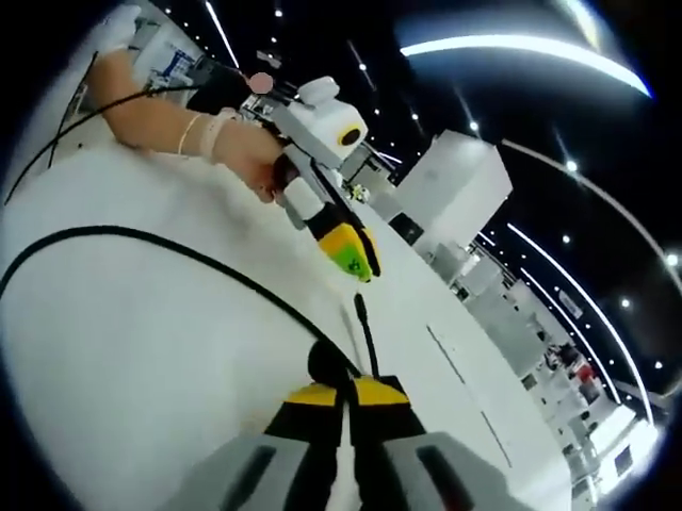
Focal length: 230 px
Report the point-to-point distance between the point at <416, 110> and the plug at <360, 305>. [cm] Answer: About 437.8 centimeters.
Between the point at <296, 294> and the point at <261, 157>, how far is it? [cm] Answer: About 13.5 centimeters.
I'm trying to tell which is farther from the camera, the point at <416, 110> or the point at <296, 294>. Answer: The point at <416, 110>.
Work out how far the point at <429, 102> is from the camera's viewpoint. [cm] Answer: About 272.1 centimeters.
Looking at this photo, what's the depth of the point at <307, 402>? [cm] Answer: About 7.8 centimeters.
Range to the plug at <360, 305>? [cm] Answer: About 22.0 centimeters.
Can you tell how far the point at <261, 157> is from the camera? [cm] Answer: About 18.3 centimeters.
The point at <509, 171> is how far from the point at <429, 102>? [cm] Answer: About 174.9 centimeters.
